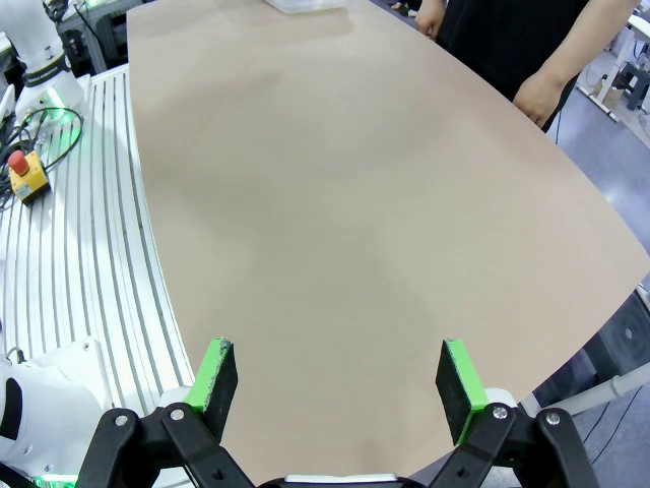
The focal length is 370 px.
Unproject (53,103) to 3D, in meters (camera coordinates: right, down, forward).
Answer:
(-0.673, -0.369, 0.669)

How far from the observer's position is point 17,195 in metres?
0.54

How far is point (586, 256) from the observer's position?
0.38m

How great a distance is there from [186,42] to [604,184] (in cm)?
232.9

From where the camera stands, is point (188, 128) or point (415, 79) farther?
point (415, 79)

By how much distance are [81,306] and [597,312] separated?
702mm

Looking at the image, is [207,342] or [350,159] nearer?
[207,342]

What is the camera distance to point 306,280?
1.147 feet

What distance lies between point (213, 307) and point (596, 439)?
58.31 inches

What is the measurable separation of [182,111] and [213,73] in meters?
0.11

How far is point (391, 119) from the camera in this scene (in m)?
0.49

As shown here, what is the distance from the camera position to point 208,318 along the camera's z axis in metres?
0.32

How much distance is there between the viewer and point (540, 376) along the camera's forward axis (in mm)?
302

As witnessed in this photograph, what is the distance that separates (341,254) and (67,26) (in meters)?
1.93

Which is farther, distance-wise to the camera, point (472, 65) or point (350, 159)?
point (472, 65)

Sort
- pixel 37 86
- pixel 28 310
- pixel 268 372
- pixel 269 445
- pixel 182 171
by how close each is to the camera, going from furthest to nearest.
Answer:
pixel 37 86, pixel 28 310, pixel 182 171, pixel 268 372, pixel 269 445

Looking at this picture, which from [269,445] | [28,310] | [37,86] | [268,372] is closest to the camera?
[269,445]

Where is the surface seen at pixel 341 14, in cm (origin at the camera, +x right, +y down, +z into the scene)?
(3.6, -53.9, 70.8)

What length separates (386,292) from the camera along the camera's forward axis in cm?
34.6

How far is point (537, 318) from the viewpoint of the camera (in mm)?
335

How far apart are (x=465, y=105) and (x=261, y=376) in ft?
1.64

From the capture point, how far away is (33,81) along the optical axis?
602 mm

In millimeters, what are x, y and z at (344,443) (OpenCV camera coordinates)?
(15, 155, 270)
